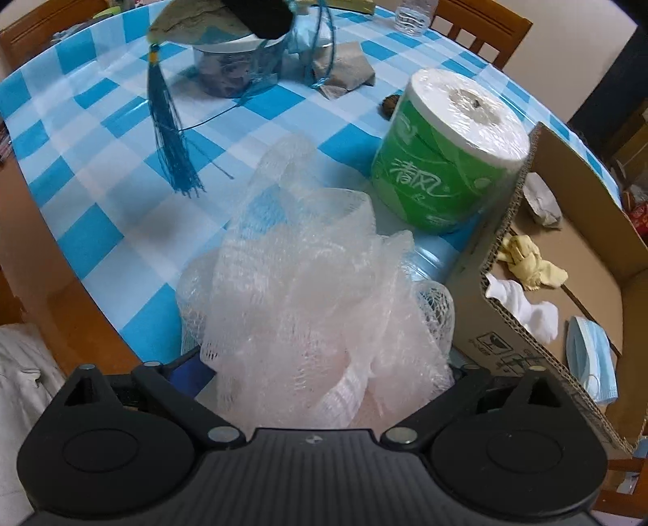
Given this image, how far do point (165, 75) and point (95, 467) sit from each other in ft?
1.327

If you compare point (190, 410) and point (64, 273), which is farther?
point (64, 273)

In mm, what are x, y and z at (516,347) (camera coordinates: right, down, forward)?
(121, 42, 148)

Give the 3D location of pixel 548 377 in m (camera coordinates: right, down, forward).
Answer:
(0.074, 0.031, 0.070)

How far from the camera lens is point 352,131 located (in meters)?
0.270

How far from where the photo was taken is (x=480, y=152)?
0.147m

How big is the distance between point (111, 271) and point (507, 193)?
306 millimetres

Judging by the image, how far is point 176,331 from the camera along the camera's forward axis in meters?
0.182

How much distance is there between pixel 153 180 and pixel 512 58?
2.169 m

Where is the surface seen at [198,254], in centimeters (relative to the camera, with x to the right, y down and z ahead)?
(-8.2, -1.7, 20.4)

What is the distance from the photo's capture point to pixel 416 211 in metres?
0.220

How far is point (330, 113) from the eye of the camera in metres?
0.277

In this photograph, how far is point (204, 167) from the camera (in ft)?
0.763

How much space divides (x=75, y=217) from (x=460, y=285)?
307mm

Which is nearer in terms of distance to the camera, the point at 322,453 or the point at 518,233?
the point at 322,453

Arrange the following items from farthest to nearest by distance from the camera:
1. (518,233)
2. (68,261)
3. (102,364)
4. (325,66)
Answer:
(325,66), (518,233), (68,261), (102,364)

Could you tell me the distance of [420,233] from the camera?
0.235 meters

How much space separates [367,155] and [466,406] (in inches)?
9.55

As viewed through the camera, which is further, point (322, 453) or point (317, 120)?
point (317, 120)

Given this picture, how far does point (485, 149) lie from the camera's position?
14.7cm

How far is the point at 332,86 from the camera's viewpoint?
285mm

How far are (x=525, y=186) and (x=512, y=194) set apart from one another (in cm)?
7.1

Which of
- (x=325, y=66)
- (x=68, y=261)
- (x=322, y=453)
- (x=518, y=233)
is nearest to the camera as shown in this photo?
(x=322, y=453)
